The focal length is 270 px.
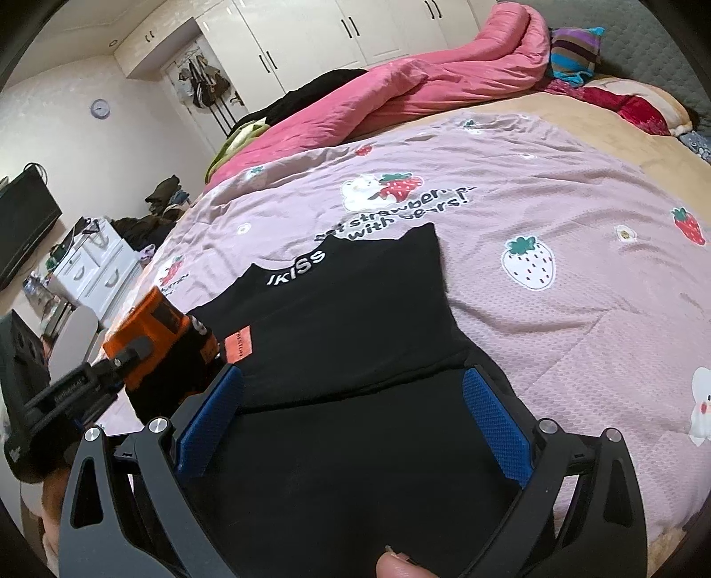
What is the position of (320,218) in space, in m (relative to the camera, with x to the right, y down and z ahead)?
(-0.058, -0.128, 0.464)

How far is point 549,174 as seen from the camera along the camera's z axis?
29.9 centimetres

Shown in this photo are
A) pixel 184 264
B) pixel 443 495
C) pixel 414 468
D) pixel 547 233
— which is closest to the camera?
pixel 443 495

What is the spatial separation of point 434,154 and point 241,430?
1.813ft

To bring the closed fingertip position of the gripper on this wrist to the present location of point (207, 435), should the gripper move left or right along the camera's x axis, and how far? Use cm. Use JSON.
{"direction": "left", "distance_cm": 5.1}

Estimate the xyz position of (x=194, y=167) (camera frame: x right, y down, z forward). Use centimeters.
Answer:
(-186.1, -146.1, 256.4)

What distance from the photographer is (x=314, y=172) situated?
62.7 centimetres

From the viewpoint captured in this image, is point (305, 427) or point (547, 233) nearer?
point (305, 427)

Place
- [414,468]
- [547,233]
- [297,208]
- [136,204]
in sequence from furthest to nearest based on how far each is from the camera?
[136,204] > [297,208] > [547,233] > [414,468]

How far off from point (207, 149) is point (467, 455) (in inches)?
147.99

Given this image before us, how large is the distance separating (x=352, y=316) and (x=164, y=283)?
1.842 ft

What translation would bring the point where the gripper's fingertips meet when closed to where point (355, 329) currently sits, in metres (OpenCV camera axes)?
(0.001, -0.001, 0.132)

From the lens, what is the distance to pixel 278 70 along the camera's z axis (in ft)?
5.894

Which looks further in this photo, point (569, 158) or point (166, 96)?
point (166, 96)

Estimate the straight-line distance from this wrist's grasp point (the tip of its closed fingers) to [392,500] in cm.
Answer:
10.8

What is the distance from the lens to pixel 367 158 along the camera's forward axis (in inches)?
22.95

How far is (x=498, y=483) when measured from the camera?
12.0 cm

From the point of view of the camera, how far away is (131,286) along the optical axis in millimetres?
1305

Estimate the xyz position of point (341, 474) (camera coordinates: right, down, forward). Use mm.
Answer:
(-9, 136, 171)

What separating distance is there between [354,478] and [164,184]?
2.568 metres

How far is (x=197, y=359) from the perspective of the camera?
0.227 metres

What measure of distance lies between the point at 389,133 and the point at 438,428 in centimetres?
81.8

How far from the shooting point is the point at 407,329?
0.235m

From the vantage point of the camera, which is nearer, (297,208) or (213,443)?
(213,443)

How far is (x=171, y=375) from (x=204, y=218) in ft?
2.035

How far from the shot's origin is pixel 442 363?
0.204 metres

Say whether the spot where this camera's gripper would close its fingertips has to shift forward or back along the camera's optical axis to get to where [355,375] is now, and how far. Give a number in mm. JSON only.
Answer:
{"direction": "forward", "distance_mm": 98}
